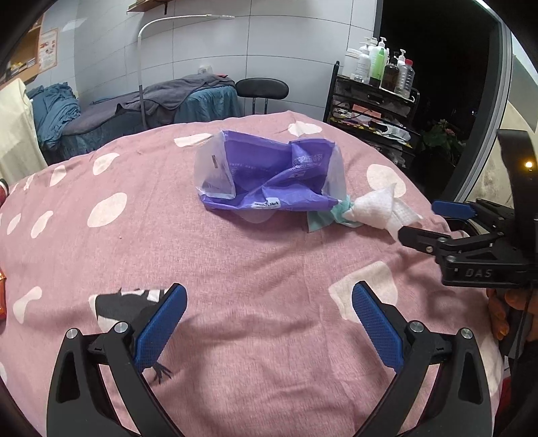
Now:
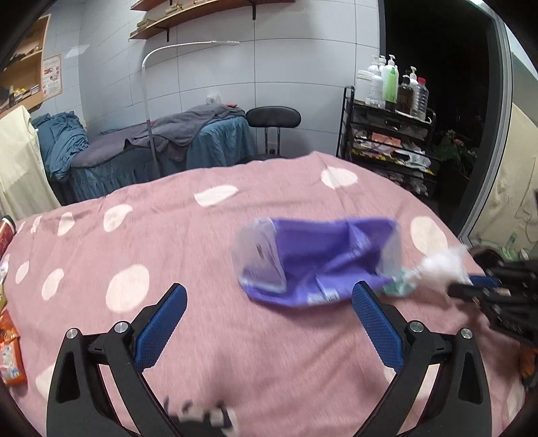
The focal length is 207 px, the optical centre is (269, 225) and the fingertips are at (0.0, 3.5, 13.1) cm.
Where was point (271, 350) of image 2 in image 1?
[216, 247]
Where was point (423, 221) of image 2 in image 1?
[381, 167]
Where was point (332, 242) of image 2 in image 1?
[277, 159]
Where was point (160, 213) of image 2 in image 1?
[143, 154]
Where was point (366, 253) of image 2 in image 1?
[309, 173]
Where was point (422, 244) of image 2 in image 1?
[377, 185]
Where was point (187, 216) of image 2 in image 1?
[166, 154]
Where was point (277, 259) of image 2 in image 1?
[227, 166]
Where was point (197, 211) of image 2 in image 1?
[174, 150]
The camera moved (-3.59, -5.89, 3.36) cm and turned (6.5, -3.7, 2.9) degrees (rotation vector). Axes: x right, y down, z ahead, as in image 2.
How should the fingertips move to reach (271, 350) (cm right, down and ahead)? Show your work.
In image 1: (216, 247)
Lens distortion: too large to triangulate
Depth ≈ 14.8 cm
Right of the camera ≈ 0.1 cm
Down from the camera ≈ 10.3 cm
From the fingertips = (right, down, depth) - fingertips = (0.1, 10.3, 14.8) - (0.0, 3.5, 13.1) = (0.1, 6.8, 1.7) cm
Between the fingers? no
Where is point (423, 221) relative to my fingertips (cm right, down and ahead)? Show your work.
In image 1: (381, 167)
Lens distortion: too large to triangulate
Depth ≈ 23.9 cm
Right of the camera ≈ 22.2 cm
Down from the camera ≈ -0.7 cm
From the fingertips = (right, down, depth) - fingertips = (22.2, -0.7, 23.9) - (0.0, 3.5, 13.1) = (22.2, -4.2, 10.8) cm
Between the fingers? no
